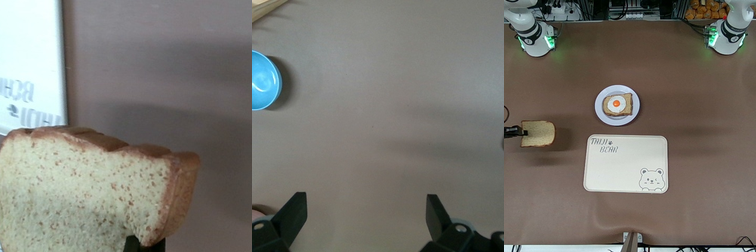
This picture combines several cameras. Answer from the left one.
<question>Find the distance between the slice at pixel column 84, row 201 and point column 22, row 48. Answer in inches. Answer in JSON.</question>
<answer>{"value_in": 11.9}</answer>
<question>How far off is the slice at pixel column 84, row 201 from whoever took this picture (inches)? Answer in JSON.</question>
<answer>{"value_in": 6.4}</answer>
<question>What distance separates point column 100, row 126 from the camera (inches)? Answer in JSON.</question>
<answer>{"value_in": 14.4}</answer>
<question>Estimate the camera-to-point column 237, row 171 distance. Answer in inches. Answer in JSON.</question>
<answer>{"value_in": 11.0}</answer>
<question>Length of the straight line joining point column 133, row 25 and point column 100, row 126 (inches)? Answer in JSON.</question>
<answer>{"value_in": 5.0}</answer>
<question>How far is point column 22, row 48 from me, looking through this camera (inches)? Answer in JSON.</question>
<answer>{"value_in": 15.9}</answer>
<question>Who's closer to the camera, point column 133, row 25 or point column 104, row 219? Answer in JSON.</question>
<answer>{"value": "point column 104, row 219"}</answer>
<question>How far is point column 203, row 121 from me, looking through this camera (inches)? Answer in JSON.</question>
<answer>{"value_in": 11.4}</answer>
